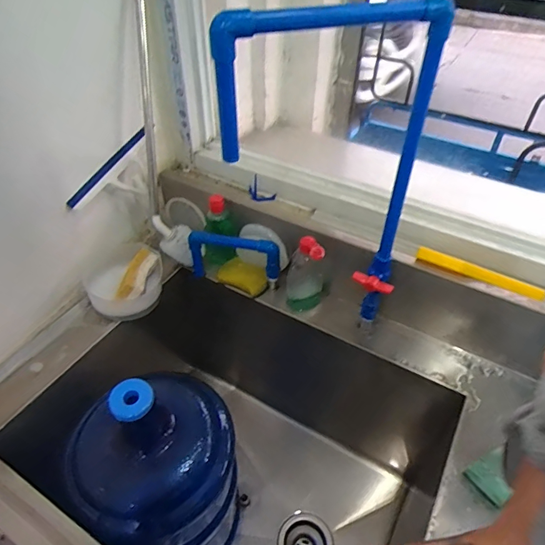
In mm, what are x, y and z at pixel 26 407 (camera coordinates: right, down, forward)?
(-382, 210, 657)

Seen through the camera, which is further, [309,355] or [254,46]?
[309,355]

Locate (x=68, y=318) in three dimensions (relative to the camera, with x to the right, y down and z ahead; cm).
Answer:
(-37.5, 8.4, 77.7)

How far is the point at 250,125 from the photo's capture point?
1.09m

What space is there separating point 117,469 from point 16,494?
127 mm

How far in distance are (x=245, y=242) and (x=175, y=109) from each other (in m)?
0.32

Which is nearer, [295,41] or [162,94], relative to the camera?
[162,94]

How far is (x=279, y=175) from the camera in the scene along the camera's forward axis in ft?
2.79

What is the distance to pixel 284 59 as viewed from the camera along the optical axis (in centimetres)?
101.3

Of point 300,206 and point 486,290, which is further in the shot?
point 300,206

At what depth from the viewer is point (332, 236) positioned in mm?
807

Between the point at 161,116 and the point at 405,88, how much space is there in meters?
2.10

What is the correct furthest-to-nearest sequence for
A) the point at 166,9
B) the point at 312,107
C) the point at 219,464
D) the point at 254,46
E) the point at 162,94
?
the point at 312,107 > the point at 254,46 > the point at 162,94 > the point at 166,9 > the point at 219,464

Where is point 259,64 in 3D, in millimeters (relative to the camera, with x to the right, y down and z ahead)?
(-30, -488, 990)

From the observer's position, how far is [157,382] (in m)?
0.68

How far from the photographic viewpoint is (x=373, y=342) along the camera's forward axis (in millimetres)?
824

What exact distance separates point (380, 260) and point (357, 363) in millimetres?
816

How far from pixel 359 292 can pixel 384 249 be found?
0.19 m

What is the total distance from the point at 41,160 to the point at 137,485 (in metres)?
0.58

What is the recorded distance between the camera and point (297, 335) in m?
1.32

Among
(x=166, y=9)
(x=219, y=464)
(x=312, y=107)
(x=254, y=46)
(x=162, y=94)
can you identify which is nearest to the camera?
(x=219, y=464)

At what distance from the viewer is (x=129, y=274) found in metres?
0.79

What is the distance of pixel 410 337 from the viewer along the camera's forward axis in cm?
81.7
